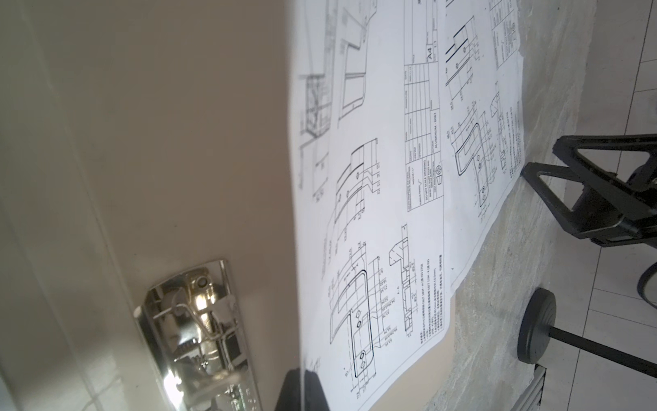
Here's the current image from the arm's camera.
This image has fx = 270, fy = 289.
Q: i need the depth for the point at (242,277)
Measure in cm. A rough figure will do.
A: 11 cm
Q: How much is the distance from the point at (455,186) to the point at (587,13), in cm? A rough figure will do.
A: 38 cm
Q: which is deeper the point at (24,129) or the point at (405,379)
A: The point at (405,379)
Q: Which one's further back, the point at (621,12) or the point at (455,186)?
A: The point at (621,12)
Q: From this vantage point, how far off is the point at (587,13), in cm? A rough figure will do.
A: 42 cm
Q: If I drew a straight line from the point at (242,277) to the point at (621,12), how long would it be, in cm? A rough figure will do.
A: 66 cm
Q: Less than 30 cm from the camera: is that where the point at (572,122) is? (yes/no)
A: No
